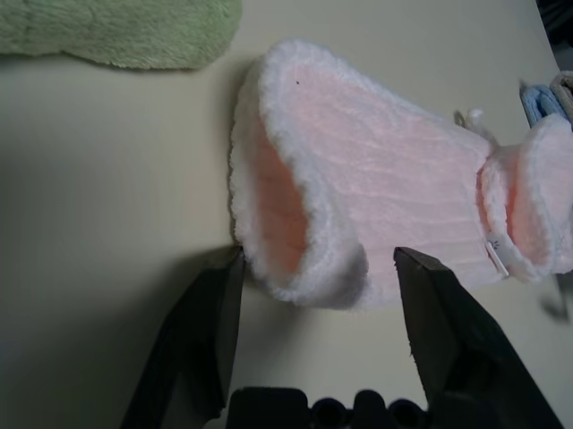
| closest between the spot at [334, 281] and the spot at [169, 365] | The spot at [169, 365]. |
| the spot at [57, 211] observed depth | 0.105 m. |
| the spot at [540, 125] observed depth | 0.266 m. |
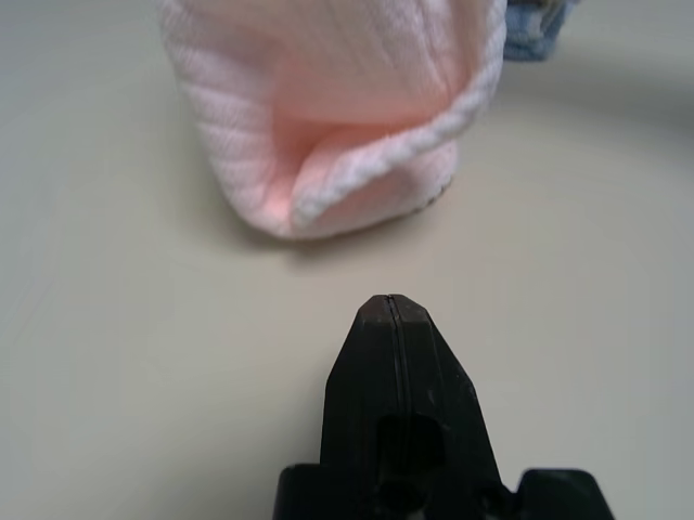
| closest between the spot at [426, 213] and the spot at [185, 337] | The spot at [185, 337]. |
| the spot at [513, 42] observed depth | 0.354 m. |
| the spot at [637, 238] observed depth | 0.229 m. |
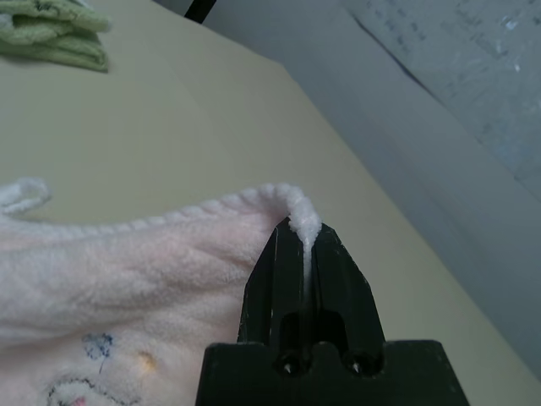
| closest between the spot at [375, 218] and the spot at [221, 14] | The spot at [375, 218]. |
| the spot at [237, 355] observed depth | 0.064 m. |
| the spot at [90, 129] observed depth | 0.343 m. |
